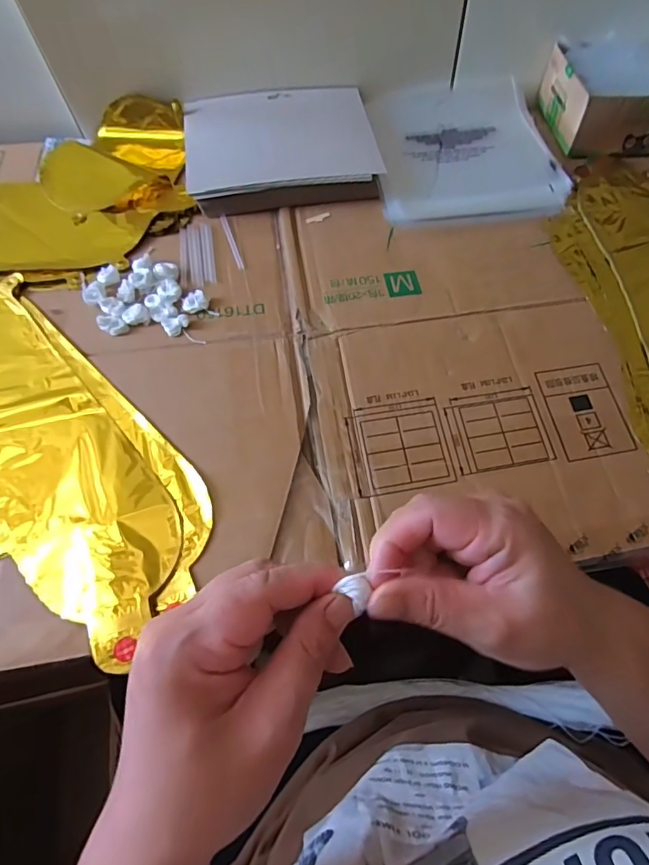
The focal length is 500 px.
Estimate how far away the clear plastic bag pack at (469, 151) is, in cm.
59.4
